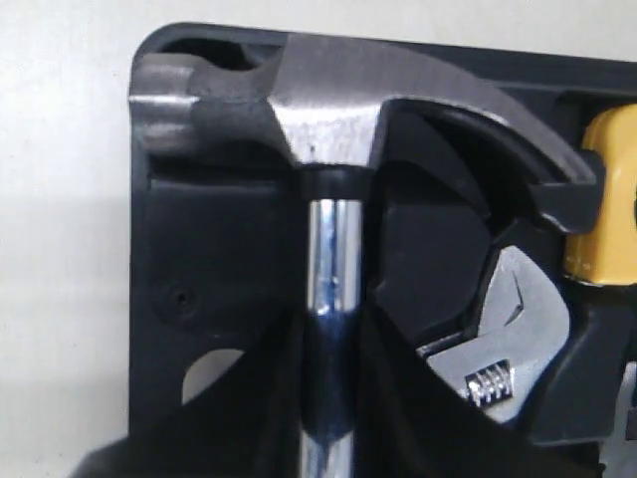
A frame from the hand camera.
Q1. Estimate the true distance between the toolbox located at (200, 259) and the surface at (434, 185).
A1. 7.9 cm

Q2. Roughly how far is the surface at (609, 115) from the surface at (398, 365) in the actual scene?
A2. 13.2 cm

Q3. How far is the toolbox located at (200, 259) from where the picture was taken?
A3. 13.8 cm

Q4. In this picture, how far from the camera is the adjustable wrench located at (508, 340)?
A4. 16.9 cm

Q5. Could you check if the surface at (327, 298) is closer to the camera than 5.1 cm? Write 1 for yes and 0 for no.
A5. 0

